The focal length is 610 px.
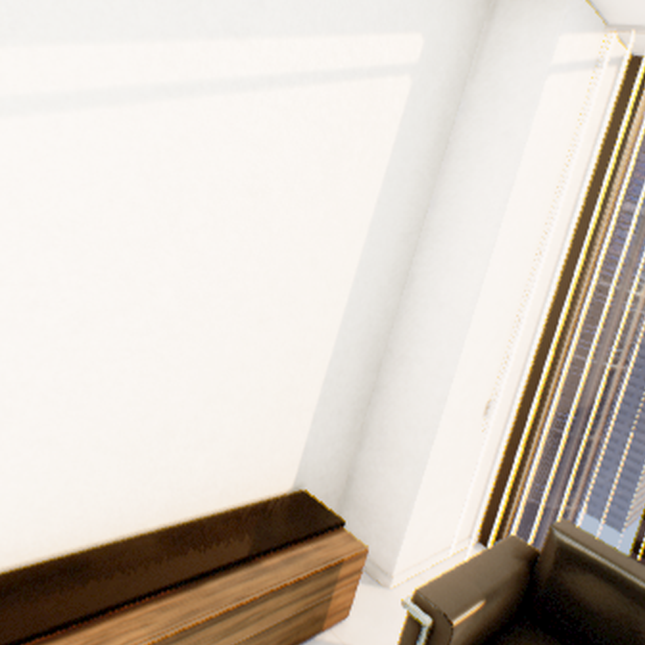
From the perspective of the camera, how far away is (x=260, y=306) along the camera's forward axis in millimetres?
2484

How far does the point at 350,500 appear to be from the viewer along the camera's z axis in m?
3.43

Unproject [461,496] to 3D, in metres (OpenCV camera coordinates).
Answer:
(0.76, 0.92, 3.61)

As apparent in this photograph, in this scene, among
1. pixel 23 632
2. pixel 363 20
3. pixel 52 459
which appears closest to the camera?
pixel 23 632

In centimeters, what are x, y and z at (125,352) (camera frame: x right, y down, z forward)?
(-66, 9, 210)

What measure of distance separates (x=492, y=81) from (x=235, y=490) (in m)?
2.24

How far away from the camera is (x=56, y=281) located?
1.82 metres

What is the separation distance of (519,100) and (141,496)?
2.35m

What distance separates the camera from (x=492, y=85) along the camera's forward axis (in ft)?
9.43

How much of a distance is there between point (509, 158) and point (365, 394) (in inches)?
54.8

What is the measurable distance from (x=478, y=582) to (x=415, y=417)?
93cm

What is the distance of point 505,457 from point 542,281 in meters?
1.11

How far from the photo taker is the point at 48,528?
7.07ft

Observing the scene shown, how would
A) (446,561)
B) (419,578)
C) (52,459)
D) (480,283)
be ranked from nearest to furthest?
(52,459) → (480,283) → (419,578) → (446,561)

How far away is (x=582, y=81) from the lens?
118 inches

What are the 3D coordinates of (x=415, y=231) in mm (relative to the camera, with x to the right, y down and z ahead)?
(473, -479, 3099)

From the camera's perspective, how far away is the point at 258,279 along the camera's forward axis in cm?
242

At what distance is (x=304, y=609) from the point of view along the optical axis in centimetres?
264

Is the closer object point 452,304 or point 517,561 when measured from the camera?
point 517,561

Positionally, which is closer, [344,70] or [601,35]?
[344,70]

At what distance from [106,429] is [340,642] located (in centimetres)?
141

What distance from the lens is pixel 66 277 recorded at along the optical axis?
1.84 metres

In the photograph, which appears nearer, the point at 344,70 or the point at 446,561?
the point at 344,70
